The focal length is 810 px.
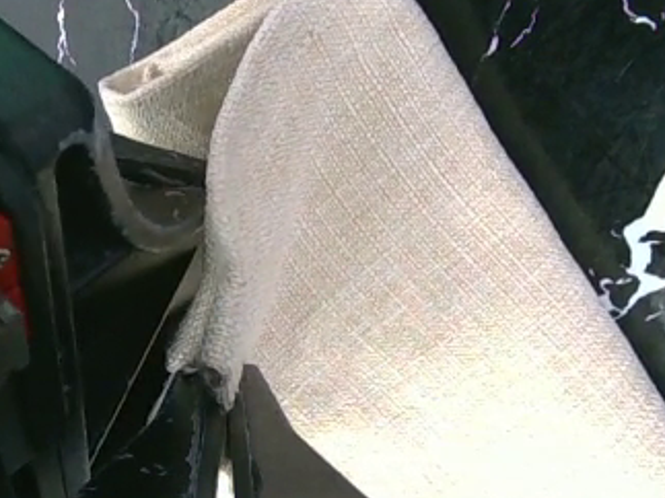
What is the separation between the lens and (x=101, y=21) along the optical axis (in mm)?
197

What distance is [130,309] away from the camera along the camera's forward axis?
0.128m

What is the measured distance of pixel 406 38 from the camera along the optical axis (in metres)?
0.156

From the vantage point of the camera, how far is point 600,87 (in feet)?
0.527

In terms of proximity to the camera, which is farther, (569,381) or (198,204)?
(569,381)

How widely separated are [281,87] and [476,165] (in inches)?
1.63

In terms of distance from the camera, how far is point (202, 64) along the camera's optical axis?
165mm

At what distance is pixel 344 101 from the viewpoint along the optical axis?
0.510 ft

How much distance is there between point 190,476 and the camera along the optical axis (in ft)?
0.292

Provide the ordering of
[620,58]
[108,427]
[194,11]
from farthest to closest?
[194,11]
[620,58]
[108,427]

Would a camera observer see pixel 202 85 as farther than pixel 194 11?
No

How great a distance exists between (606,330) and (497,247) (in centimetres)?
2.7

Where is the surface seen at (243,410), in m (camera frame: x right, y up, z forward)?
(-0.013, -0.023, 0.113)

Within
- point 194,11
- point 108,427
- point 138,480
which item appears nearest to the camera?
point 138,480

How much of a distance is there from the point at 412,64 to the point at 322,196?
0.030 m

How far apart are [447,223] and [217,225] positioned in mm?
49

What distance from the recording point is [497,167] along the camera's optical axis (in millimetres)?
162

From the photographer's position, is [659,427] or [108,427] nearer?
[108,427]

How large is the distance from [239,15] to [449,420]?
0.095m

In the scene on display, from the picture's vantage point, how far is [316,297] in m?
0.166

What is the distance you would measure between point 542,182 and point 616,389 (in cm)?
4.4

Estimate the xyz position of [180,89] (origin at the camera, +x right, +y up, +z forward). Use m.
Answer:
(-0.032, 0.033, 0.166)

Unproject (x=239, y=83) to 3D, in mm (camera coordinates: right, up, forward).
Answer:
(-16, 29, 140)
